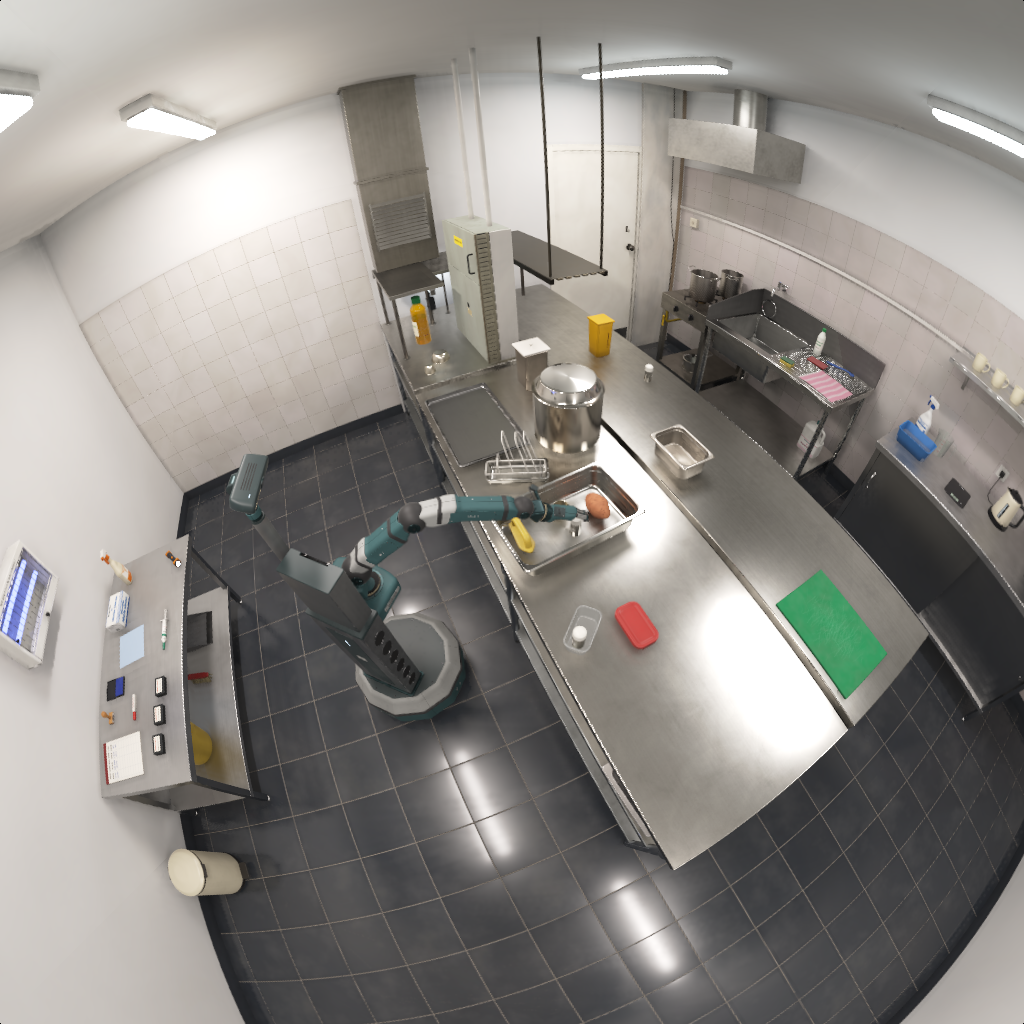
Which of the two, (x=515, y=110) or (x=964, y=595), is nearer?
(x=964, y=595)

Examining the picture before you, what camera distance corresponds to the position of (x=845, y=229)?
6.209 ft

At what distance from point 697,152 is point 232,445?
428.1cm

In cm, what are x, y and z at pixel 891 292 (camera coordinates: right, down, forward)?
(246.8, -142.8, 181.0)

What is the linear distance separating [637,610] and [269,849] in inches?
86.43

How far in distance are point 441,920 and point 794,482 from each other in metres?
2.610

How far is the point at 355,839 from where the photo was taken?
1.609 m

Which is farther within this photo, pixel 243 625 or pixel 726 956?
pixel 243 625

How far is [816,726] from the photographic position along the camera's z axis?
1081 millimetres

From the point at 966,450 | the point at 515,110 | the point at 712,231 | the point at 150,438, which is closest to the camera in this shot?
the point at 966,450

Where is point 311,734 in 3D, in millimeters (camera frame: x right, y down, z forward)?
(-1081, 1200, 1970)

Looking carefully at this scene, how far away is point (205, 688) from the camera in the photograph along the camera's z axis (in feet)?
6.318

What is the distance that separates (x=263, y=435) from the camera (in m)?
3.221

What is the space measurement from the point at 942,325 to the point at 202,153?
4.701 m

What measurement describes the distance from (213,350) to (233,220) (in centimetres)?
97.6

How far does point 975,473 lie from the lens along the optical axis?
1.643 m

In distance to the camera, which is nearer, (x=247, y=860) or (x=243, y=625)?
(x=247, y=860)

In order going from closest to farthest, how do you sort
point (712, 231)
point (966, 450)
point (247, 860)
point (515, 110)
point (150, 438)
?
point (247, 860), point (966, 450), point (515, 110), point (150, 438), point (712, 231)

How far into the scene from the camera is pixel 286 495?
3.156 meters

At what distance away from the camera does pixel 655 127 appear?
98.85 inches

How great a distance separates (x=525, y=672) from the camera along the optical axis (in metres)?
2.174

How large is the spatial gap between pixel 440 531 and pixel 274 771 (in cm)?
181.3

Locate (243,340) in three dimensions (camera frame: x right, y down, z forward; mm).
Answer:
(-1971, -1259, 2611)
